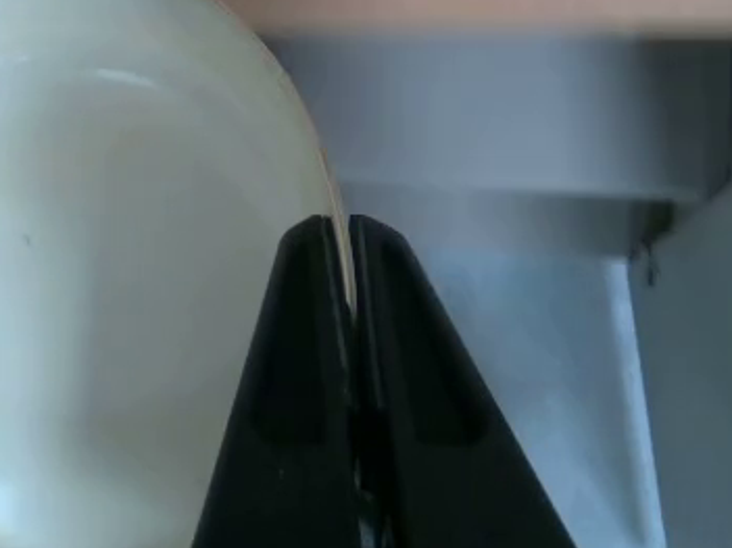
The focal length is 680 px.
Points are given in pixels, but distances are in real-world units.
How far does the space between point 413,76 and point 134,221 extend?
48.6 cm

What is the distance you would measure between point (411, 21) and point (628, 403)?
32.65 inches

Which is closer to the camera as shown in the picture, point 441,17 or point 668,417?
point 441,17

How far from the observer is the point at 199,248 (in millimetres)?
151

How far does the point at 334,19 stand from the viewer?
7.95 inches

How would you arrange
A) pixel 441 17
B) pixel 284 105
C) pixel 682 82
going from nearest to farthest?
1. pixel 284 105
2. pixel 441 17
3. pixel 682 82

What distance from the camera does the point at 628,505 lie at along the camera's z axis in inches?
35.64

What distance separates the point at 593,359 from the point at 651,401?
194 millimetres

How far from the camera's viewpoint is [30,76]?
15.2 centimetres

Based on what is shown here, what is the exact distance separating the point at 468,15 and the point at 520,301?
801mm

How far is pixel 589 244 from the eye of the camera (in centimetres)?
84.1

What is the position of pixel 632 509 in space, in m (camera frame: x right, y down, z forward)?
(0.331, 0.295, 0.905)

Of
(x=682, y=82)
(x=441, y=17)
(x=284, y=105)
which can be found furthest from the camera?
(x=682, y=82)

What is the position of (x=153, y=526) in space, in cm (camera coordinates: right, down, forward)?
(-4.7, 5.5, 14.7)

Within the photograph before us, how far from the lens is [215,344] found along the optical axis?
0.149 metres

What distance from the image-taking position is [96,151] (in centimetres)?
15.4

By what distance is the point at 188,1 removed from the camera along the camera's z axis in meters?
0.130

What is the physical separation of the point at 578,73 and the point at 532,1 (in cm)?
41.4

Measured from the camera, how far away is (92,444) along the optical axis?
0.499 ft

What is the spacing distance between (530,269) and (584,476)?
27.6 cm

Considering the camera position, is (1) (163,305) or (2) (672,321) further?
(2) (672,321)

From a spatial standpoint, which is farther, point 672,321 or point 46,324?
point 672,321

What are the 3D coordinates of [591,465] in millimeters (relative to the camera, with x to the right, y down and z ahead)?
(285, 246, 920)
